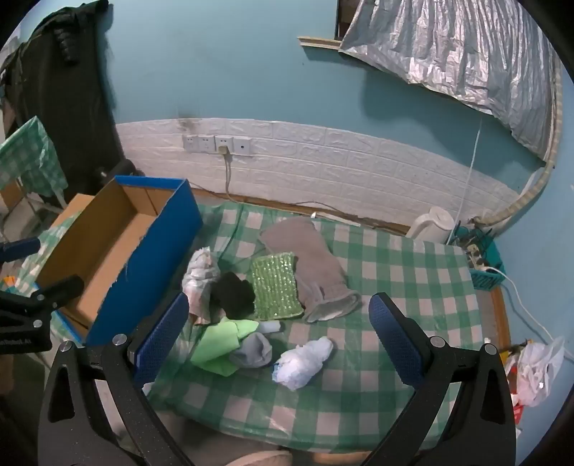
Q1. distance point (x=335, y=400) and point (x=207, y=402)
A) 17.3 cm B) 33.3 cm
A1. A

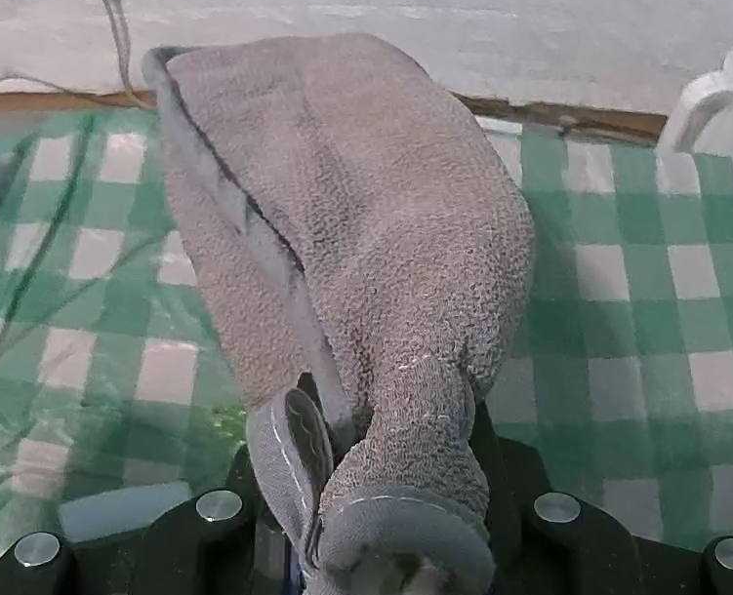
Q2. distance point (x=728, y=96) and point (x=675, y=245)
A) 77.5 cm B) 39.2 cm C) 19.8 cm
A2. B

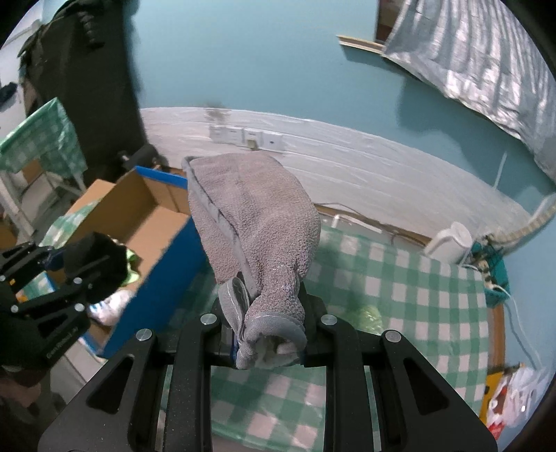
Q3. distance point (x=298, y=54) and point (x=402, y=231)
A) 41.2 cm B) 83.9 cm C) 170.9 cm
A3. B

